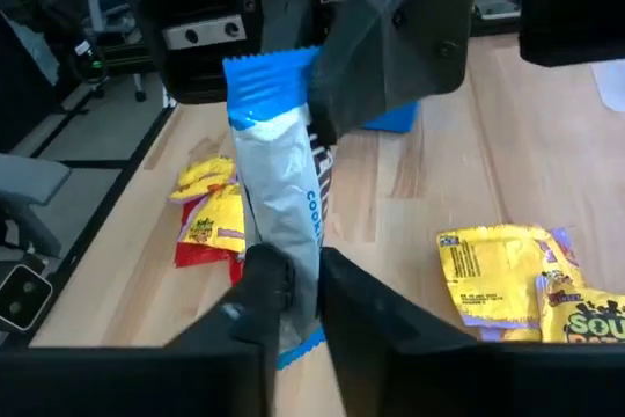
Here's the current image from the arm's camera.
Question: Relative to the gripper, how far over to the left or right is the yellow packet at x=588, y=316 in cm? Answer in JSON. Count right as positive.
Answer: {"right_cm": 17.1}

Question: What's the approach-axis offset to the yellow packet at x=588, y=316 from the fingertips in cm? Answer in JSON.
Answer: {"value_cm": 8.2}

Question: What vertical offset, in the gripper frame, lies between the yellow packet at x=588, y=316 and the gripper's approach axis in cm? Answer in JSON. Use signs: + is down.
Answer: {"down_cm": 7.8}

